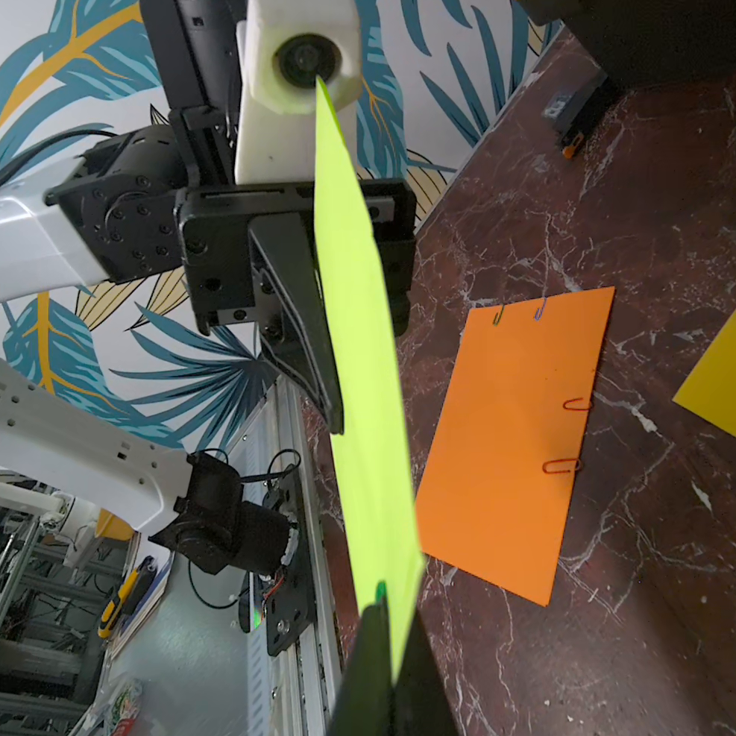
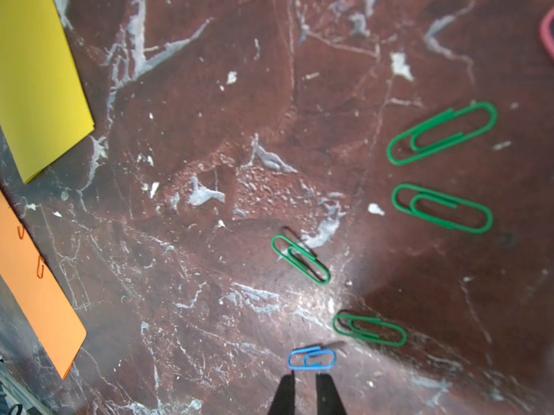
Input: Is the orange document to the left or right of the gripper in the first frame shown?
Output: right
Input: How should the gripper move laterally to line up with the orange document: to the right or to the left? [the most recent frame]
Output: left
